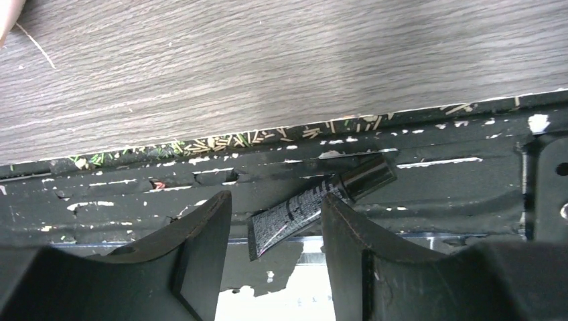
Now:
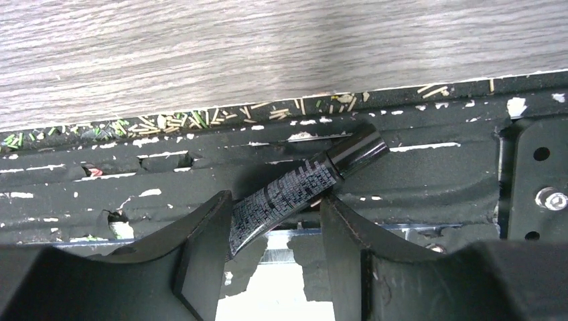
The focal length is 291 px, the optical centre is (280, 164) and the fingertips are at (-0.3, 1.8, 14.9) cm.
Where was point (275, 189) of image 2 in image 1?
[295, 204]
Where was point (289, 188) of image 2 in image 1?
[307, 205]
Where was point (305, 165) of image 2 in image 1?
[321, 186]
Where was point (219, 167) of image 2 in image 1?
[260, 181]
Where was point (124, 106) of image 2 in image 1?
[181, 132]
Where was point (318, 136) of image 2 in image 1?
[345, 153]
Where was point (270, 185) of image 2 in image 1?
[292, 200]
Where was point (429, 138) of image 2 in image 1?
[451, 153]
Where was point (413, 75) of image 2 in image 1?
[432, 97]
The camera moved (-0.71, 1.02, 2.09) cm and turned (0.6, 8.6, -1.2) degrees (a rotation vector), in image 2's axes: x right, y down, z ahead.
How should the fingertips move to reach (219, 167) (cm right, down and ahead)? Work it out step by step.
In image 1: (260, 181)
Lens distortion: small
With the camera's turn undone = (260, 181) rotated by (-0.6, -8.6, 1.2) degrees = (215, 184)
Shift in y = 184 - 167 = 17 px
Pixels from centre = 184 - 164 = 20 px
Depth = (focal length · move down - pixels from centre · move ahead) / shift = (291 · 1.02 - 20 · 2.09) / 17 = (296.82 - 41.8) / 17 = 255.02 / 17 = 15.0 cm
Right of the camera = (x - centre x) · depth / focal length = (219 - 280) · 15.0 / 291 = -3.1 cm
Down from the camera = (y - centre y) · depth / focal length = (167 - 164) · 15.0 / 291 = 0.2 cm
From the fingertips = (right, down, depth) - fingertips = (-3.1, 0.2, 15.0) - (-0.3, 1.8, 14.9) = (-2.8, -1.6, 0.1) cm
Between the fingers? maybe
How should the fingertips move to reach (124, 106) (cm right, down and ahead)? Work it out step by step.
In image 1: (181, 132)
Lens distortion: small
With the camera's turn undone = (181, 132) rotated by (-0.6, -8.6, 1.2) degrees = (130, 130)
Shift in y = 130 - 106 = 24 px
Pixels from centre = 130 - 164 = -34 px
Depth = (focal length · move down - pixels from centre · move ahead) / shift = (291 · 1.02 - (-34) · 2.09) / 24 = (296.82 - (-71.06)) / 24 = 367.88 / 24 = 15.3 cm
Right of the camera = (x - centre x) · depth / focal length = (124 - 280) · 15.3 / 291 = -8.2 cm
Down from the camera = (y - centre y) · depth / focal length = (106 - 164) · 15.3 / 291 = -3.0 cm
From the fingertips = (right, down, depth) - fingertips = (-8.2, -3.0, 15.3) - (-0.3, 1.8, 14.9) = (-7.9, -4.8, 0.4) cm
Between the fingers? no
